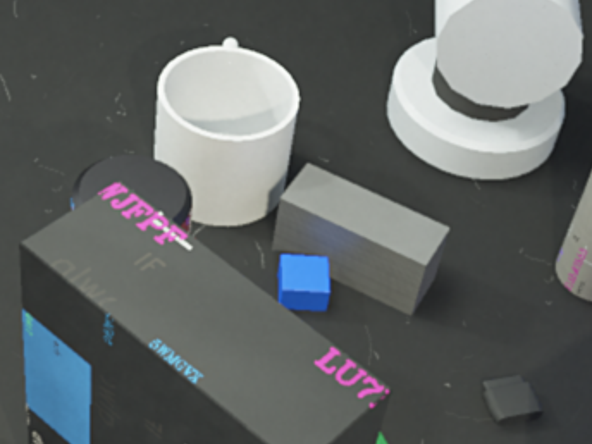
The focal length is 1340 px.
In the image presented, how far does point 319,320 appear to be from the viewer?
859 millimetres

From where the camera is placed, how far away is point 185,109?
36.80 inches

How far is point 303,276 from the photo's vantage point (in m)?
0.857

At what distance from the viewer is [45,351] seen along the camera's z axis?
65.1 cm

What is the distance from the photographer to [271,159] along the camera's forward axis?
87.8 centimetres

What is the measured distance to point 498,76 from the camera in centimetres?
91.1

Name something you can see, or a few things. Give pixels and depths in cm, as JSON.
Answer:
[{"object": "mug", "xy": [228, 107], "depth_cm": 94.7}, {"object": "block", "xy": [360, 238], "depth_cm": 84.9}]
